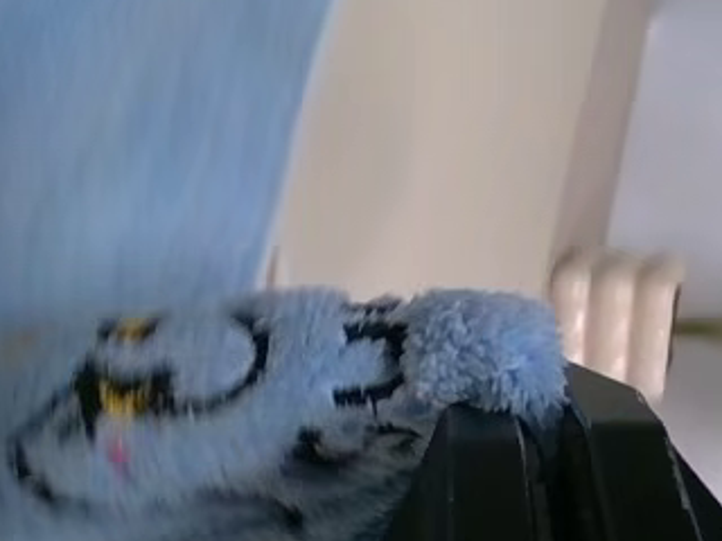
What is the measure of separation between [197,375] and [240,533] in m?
0.018

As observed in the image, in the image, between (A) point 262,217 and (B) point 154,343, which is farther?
(A) point 262,217

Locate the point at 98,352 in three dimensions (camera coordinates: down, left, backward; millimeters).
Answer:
(9, 29, -100)

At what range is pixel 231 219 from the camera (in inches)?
7.52

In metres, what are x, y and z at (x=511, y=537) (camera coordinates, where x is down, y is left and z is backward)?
(0.020, -0.011, -0.064)

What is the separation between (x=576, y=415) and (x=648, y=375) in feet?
1.721

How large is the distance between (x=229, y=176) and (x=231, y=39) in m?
0.028

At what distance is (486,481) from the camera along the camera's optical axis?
0.069 metres

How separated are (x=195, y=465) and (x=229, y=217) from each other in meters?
0.102

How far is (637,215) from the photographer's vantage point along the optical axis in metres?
0.764

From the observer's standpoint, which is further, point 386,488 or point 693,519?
point 386,488

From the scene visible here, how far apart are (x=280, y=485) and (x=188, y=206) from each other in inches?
3.67

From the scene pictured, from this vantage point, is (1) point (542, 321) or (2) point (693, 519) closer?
(2) point (693, 519)

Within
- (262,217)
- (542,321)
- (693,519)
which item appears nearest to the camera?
(693,519)

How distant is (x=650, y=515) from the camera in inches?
2.57

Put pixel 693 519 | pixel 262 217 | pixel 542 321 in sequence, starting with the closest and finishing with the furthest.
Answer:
pixel 693 519
pixel 542 321
pixel 262 217

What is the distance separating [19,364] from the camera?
10.0 centimetres

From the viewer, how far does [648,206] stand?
30.11 inches

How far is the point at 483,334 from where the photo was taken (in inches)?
3.36

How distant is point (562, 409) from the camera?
0.081 m

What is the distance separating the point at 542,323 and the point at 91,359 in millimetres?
49

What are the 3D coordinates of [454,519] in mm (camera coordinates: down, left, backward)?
(19, -7, -65)

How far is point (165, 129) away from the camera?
169 millimetres
